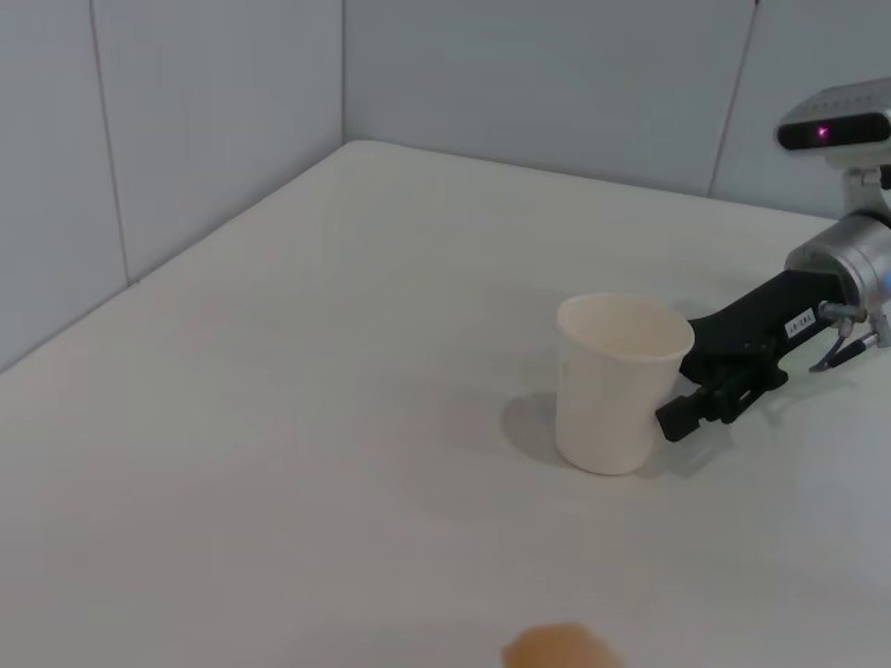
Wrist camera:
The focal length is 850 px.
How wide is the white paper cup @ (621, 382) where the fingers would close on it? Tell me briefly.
Maybe 6 centimeters.
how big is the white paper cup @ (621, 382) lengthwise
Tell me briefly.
I'd put the white paper cup @ (621, 382) at 10 centimeters.
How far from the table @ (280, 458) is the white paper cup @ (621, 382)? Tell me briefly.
approx 19 centimeters
